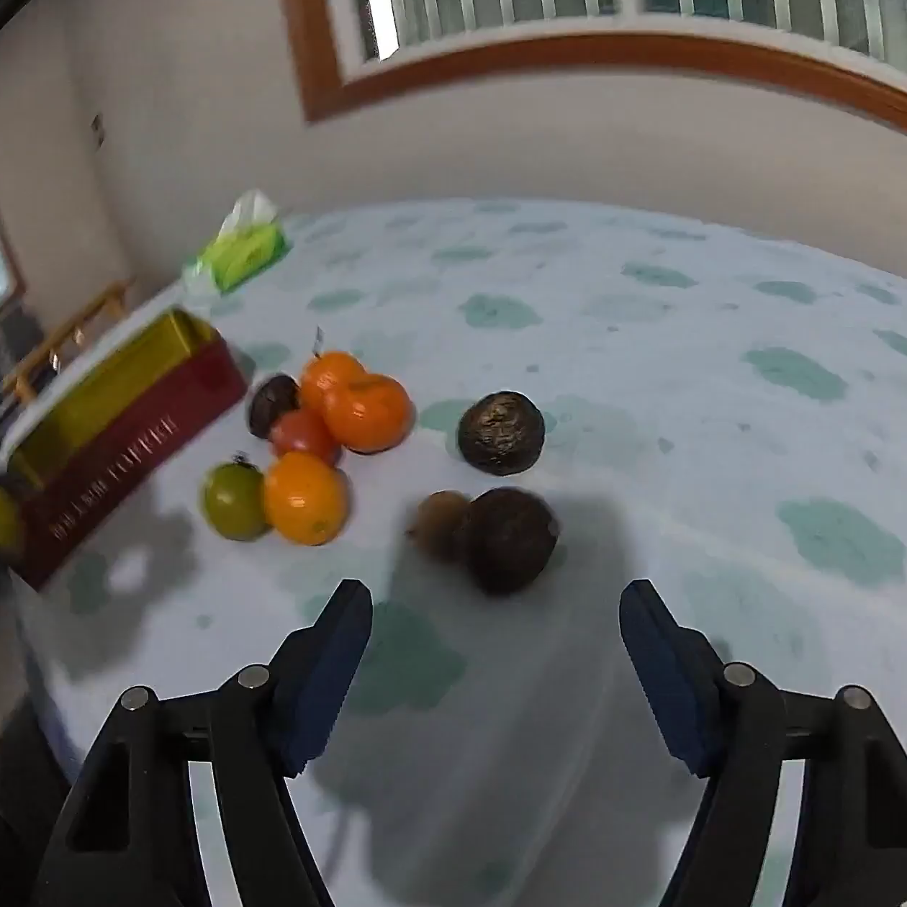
I'd like to know the distance between the oval orange fruit located at (304, 494) and the green tomato located at (232, 487).
38 mm
i wonder if the dark brown fruit located at (499, 429) is wider than 73 mm
(Y/N)
N
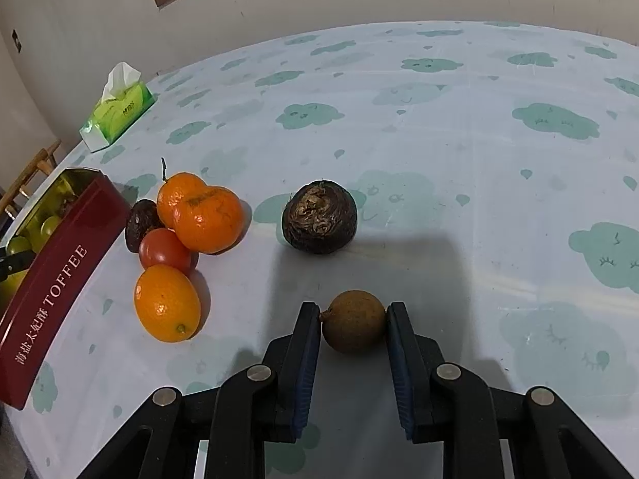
I'd like to know the distance between the oval orange fruit located at (168, 304) and the dark brown round fruit located at (319, 223).
82 mm
i wonder if the dark brown round fruit located at (319, 223) is wider than 84 mm
(Y/N)
N
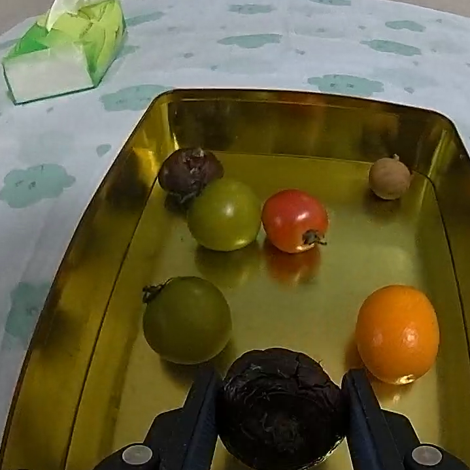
I'd like to know the distance between the small tan fruit located at (388, 174) and the green tissue box located at (68, 57).
292 mm
i wonder if the red tomato located at (294, 219) is wider than 43 mm
(Y/N)
N
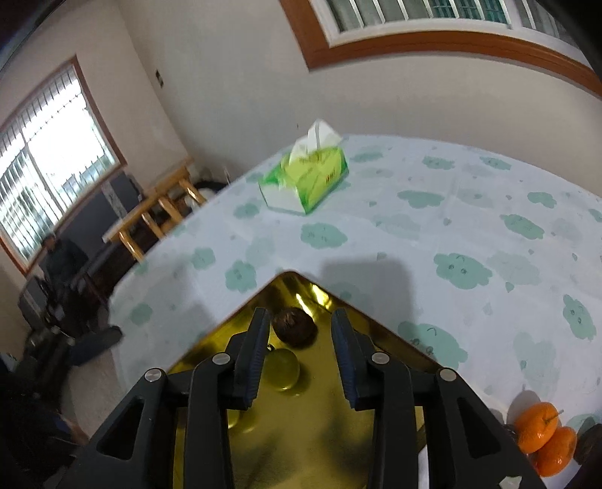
I'd like to know the distance between the gold tin tray located at (300, 437) and the dark brown round fruit located at (295, 328).
96 mm
